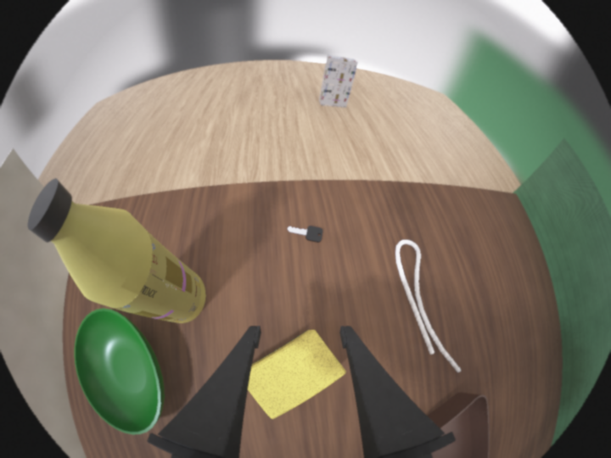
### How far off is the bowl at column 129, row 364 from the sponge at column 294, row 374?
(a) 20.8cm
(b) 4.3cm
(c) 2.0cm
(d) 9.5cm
(a) 20.8cm

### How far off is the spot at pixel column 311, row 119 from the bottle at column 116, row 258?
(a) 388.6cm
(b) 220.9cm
(b) 220.9cm

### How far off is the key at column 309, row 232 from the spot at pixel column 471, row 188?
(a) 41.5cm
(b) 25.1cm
(a) 41.5cm

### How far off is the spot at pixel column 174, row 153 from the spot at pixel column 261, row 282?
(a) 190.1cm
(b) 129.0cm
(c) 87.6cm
(a) 190.1cm

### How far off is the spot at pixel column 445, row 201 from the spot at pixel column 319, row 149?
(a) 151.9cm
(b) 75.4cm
(a) 151.9cm

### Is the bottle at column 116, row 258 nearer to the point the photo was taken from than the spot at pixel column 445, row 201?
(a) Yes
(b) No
(a) Yes

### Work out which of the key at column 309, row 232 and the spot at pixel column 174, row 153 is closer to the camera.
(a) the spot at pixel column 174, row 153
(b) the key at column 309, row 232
(b) the key at column 309, row 232

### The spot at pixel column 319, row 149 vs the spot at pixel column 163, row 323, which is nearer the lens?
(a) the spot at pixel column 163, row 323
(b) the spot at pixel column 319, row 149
(a) the spot at pixel column 163, row 323

